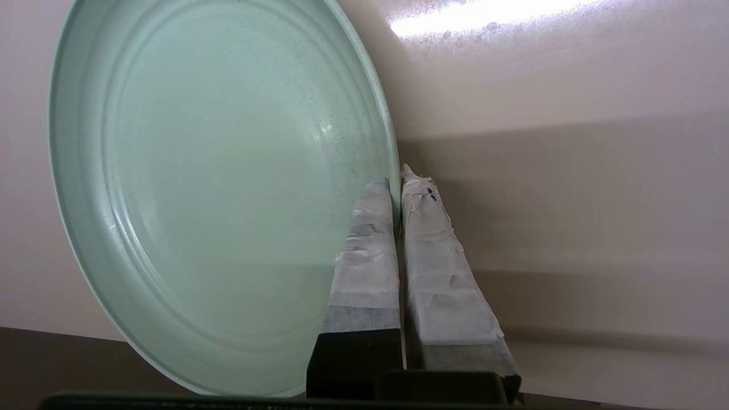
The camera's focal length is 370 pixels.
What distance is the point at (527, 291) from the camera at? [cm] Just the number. 14.9
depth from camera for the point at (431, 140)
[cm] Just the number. 14.4
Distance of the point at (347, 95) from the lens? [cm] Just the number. 14.7
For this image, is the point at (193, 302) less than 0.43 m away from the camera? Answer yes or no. Yes
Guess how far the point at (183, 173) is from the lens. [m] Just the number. 0.190
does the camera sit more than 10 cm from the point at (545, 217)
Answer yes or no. Yes
